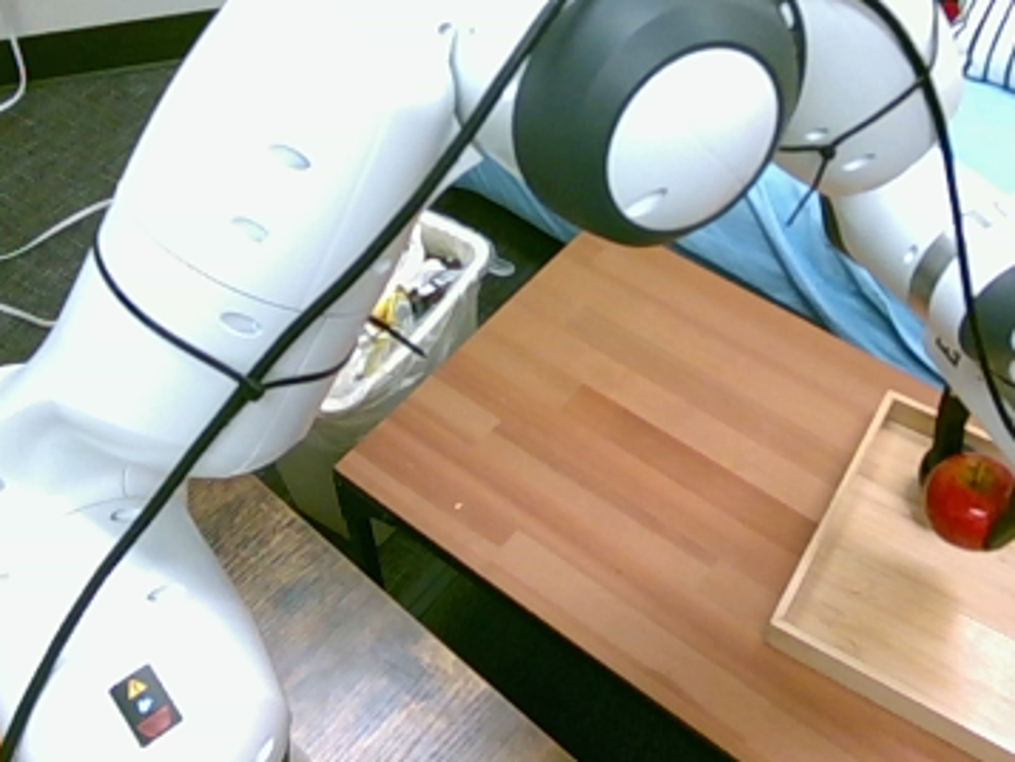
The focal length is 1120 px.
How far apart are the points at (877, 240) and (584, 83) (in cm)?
42.0
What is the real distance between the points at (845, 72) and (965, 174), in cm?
29.0
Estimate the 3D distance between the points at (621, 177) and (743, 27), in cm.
6.7
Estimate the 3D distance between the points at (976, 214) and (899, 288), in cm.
6.8
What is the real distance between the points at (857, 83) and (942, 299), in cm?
25.5
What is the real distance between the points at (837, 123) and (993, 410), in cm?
43.4
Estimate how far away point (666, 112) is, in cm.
38.0
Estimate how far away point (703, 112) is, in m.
0.383
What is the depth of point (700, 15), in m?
0.380
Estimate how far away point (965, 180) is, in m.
0.721
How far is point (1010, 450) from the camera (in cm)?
82.4
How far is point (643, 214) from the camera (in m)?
0.405
